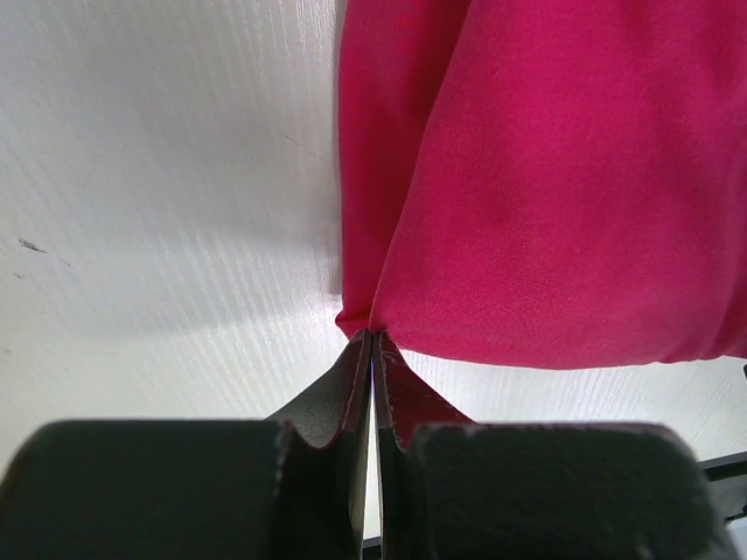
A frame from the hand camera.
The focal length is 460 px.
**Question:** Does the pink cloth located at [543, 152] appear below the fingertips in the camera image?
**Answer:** no

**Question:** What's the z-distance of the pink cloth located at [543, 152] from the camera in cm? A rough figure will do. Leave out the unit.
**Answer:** 11

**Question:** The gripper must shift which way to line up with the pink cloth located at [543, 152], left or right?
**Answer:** right

